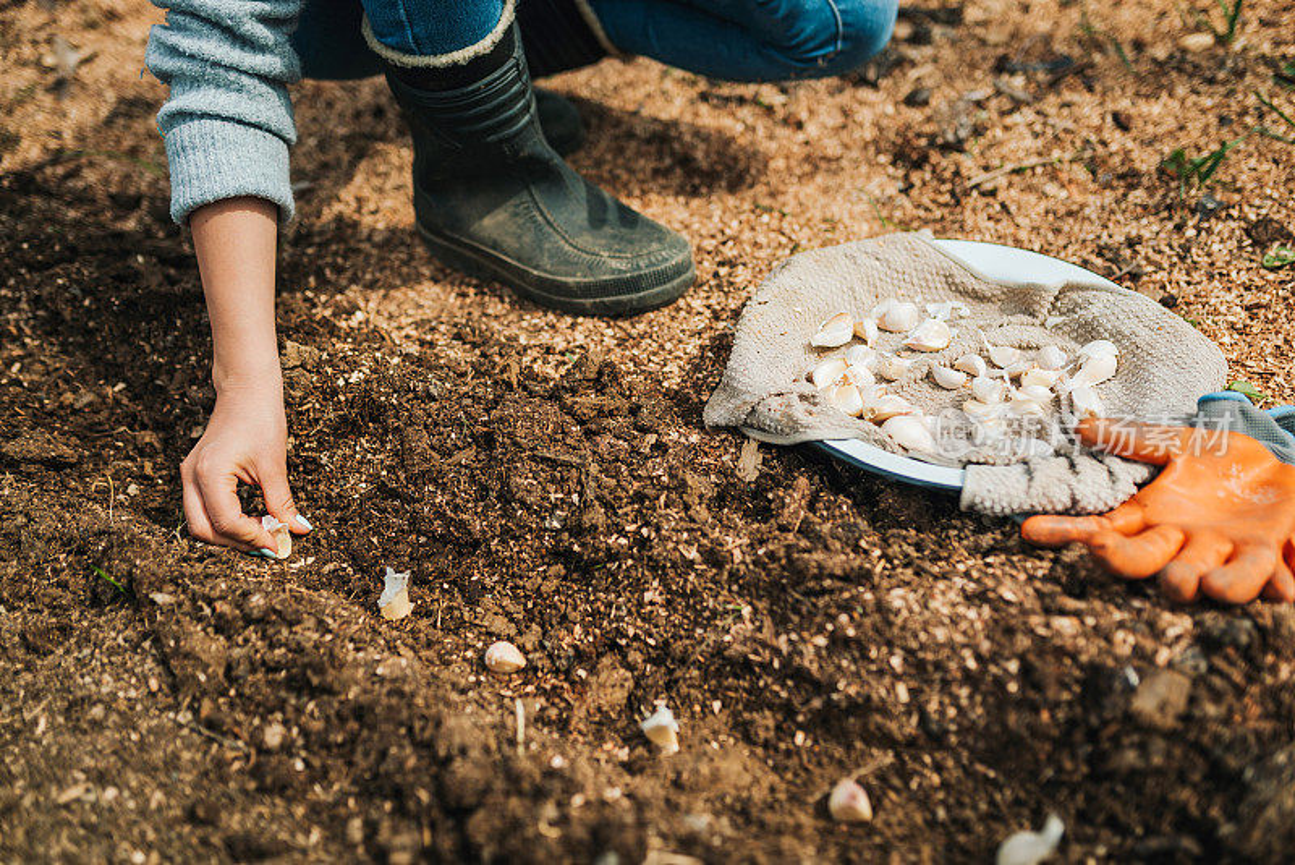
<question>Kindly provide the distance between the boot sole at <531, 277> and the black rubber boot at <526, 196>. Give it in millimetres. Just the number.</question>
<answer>74</answer>
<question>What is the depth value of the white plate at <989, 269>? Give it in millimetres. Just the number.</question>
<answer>873</answer>
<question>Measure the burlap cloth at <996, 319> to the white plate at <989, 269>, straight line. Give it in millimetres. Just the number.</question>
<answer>53</answer>
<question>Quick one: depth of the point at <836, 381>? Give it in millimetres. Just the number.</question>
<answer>809</answer>
